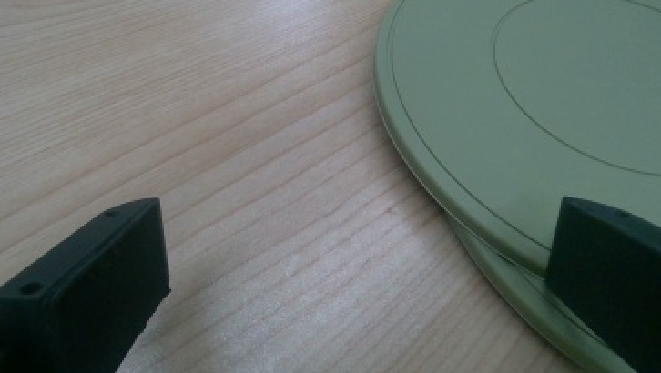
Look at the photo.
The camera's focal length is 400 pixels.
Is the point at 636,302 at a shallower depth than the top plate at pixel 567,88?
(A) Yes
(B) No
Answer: (A) Yes
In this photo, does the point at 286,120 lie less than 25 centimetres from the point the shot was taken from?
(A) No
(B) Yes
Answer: (B) Yes
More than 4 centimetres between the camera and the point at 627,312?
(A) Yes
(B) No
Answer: (A) Yes
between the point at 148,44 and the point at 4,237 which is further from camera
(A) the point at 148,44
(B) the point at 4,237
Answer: (A) the point at 148,44
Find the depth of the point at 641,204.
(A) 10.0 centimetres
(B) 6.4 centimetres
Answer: (A) 10.0 centimetres
